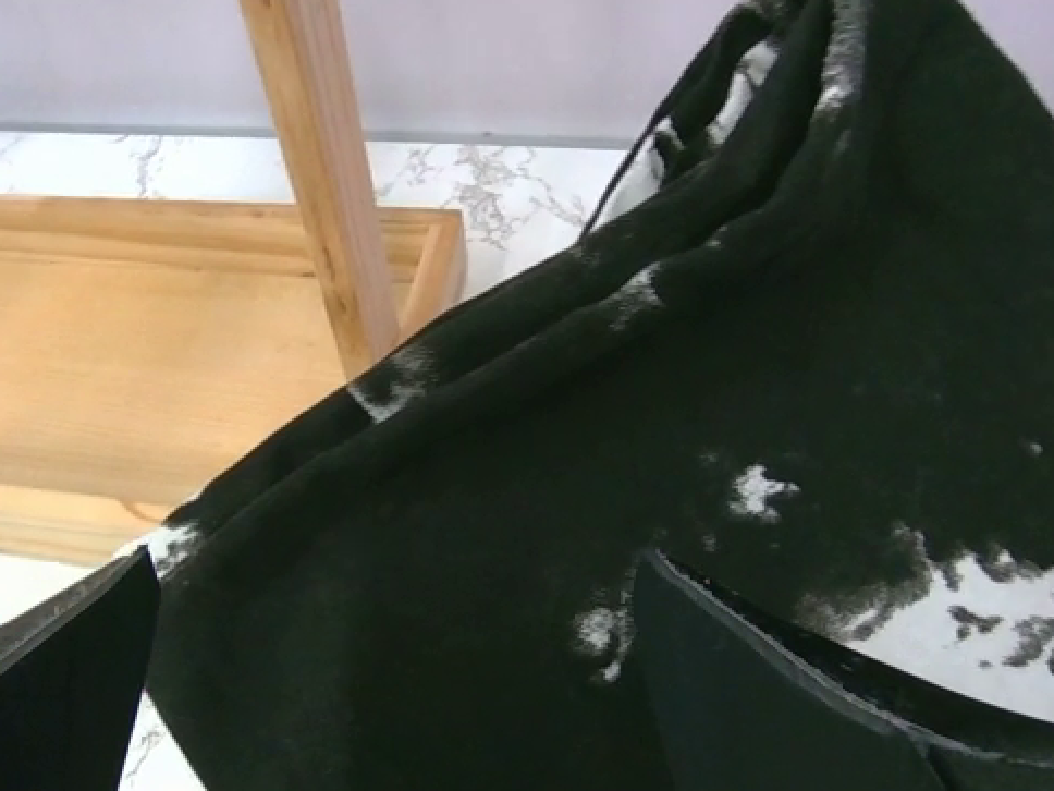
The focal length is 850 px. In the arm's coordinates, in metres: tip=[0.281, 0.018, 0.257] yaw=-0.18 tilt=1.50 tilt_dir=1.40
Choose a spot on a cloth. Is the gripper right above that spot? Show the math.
Cloth: at (806, 375)
Spot straight below the gripper: (423, 689)
Error right in the image ~ 0.097 m
Error up in the image ~ 0.068 m
Image right, in the arm's axes = (cos(yaw), sin(yaw)) = (cos(-0.18), sin(-0.18)) = (0.984, -0.179)
Image up, in the arm's axes = (-sin(yaw), cos(yaw)) = (0.179, 0.984)
Move = error right * image right + error up * image up = 0.097 * (0.984, -0.179) + 0.068 * (0.179, 0.984) = (0.108, 0.050) m
New position = tip + move = (0.281, 0.018) + (0.108, 0.050) = (0.389, 0.068) m
Distance to move = sqrt(0.108**2 + 0.050**2) = 0.119 m
Lined up (within 0.02 m)? 0.119 >= 0.02, so no
